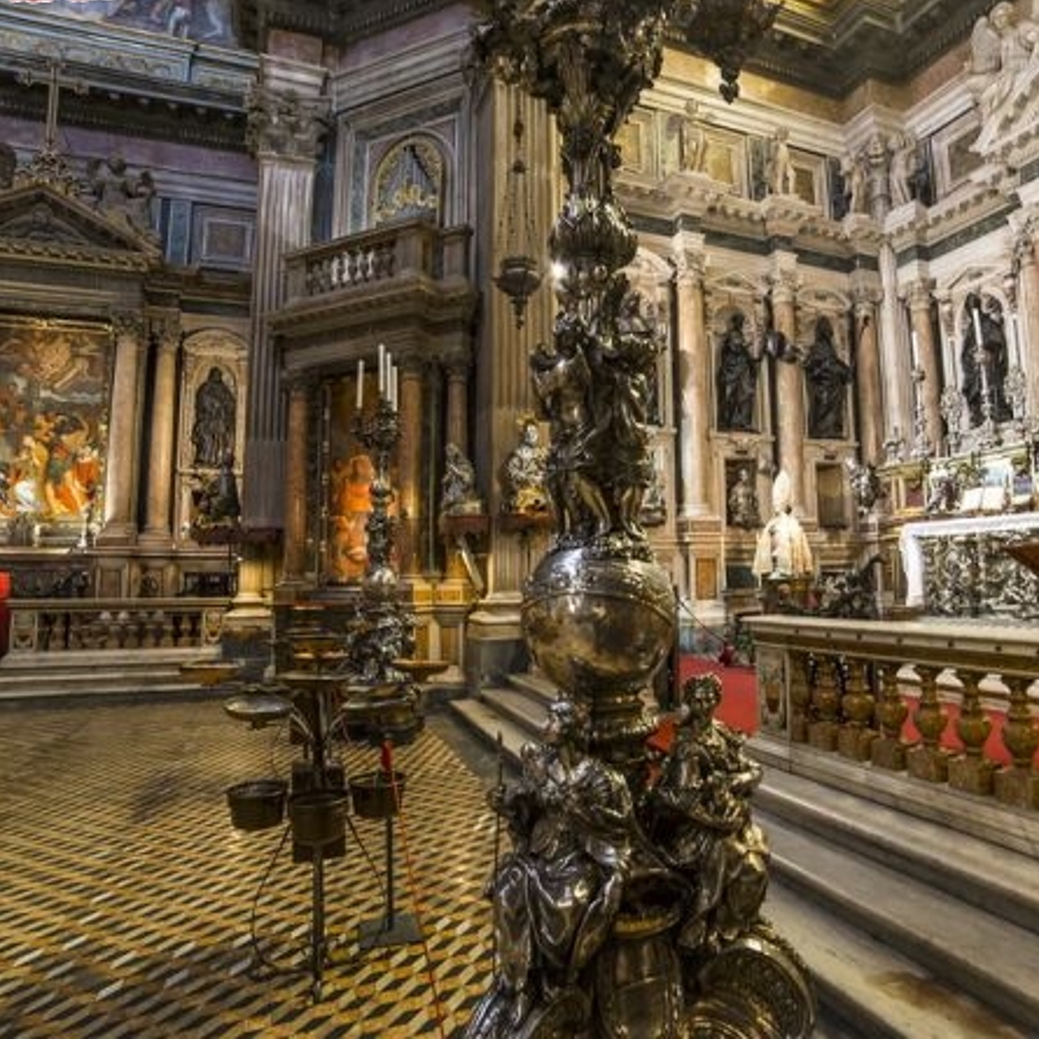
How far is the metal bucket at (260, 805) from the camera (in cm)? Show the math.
Edge pixels: (225, 798), (287, 798)
Real span ≈ 21.4 cm
Span in pixels = 287 - 225 = 62 px
Focal length ≈ 760 px
Distance = focal length × real span / span in pixels = 760 × 21.4 / 62 = 262.3 cm
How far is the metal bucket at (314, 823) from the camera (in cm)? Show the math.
Edge pixels: (314, 792), (314, 861)
Real span ≈ 23.8 cm
Span in pixels = 861 - 792 = 69 px
Distance = focal length × real span / span in pixels = 760 × 23.8 / 69 = 262.1 cm
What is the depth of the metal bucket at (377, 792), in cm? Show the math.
Edge pixels: (349, 791), (405, 791)
Real span ≈ 20.5 cm
Span in pixels = 405 - 349 = 56 px
Distance = focal length × real span / span in pixels = 760 × 20.5 / 56 = 278.2 cm
